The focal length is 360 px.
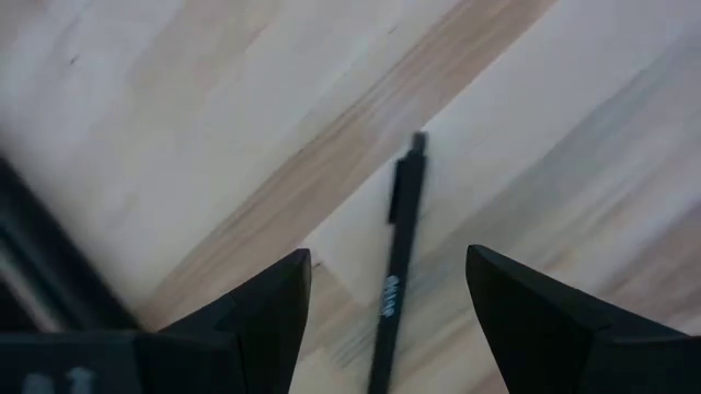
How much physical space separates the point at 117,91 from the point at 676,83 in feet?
0.874

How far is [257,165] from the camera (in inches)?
7.10

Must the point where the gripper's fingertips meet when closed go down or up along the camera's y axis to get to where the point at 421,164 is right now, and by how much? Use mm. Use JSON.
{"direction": "up", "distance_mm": 36}

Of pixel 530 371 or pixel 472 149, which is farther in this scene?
pixel 472 149

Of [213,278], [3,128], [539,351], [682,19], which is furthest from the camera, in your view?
[3,128]

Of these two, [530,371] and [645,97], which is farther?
[645,97]

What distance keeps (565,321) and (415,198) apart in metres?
0.103

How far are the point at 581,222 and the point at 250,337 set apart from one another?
149mm

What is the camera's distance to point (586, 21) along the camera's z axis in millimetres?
148

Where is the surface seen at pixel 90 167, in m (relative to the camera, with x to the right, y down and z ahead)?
(-0.150, -0.019, 0.200)

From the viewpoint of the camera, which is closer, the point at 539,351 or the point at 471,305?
the point at 539,351

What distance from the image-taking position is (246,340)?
6.1cm

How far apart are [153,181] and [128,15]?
0.295 feet

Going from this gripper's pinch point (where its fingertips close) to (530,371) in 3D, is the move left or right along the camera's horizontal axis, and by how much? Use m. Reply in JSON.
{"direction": "right", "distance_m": 0.027}

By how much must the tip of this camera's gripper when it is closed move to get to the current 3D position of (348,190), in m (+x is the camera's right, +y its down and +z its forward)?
(-0.013, -0.024, 0.063)

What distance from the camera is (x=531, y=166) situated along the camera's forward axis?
0.511 feet

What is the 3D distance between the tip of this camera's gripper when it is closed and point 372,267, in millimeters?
64

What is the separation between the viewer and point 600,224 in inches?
5.97

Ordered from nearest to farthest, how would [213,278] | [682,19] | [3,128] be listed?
[682,19] → [213,278] → [3,128]

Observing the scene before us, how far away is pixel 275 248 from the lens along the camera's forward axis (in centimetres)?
18.1

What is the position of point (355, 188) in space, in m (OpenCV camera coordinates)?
(0.001, -0.006, 0.171)

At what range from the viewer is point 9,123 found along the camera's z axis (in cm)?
20.8

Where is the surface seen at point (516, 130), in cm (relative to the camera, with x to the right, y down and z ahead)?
(7.2, -3.1, 15.6)

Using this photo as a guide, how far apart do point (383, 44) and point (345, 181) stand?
0.218 feet

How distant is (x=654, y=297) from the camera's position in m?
0.149

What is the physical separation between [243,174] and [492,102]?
12.4 cm

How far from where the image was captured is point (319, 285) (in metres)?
0.178
